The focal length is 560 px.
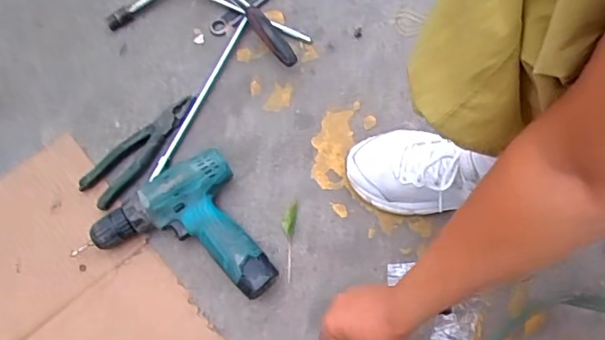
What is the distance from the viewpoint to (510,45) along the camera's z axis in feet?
1.134

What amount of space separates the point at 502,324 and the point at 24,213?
0.605 meters

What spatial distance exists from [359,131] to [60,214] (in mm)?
401

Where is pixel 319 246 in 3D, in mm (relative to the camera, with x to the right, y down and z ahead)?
(21, 95, 699)

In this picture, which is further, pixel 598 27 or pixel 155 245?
pixel 155 245

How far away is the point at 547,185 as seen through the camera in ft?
1.165

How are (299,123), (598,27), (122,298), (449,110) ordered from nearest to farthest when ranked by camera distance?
(598,27), (449,110), (122,298), (299,123)

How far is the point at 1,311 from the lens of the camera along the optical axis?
68.1 cm

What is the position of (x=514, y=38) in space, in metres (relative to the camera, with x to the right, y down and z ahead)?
(0.130, -0.080, 0.341)

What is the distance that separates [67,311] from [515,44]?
593 millimetres

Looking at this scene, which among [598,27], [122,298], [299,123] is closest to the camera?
[598,27]

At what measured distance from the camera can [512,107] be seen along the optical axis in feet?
1.310

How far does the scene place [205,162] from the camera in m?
0.687

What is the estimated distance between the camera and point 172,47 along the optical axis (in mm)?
795

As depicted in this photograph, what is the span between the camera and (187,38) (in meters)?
0.799

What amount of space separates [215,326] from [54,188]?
0.278 metres

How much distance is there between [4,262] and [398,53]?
58.3 centimetres

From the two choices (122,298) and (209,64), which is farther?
(209,64)

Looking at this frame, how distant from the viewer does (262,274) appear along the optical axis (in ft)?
2.128

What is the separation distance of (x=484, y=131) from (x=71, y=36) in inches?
24.62

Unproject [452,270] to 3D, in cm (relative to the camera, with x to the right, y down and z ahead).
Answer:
(11.7, 7.9, 43.5)

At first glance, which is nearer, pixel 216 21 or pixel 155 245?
pixel 155 245

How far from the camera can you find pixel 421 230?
691 mm
